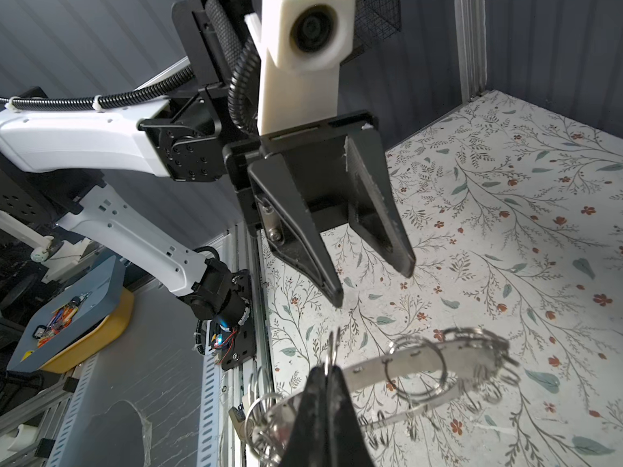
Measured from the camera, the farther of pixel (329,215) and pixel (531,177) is pixel (531,177).
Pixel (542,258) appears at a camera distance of 38.6 cm.
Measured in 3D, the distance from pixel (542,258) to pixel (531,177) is 16.7 cm.
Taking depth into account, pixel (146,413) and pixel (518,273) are 69.8 cm apart.
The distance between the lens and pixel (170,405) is 53.9 cm.
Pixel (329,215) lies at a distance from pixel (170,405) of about 54.2 cm.
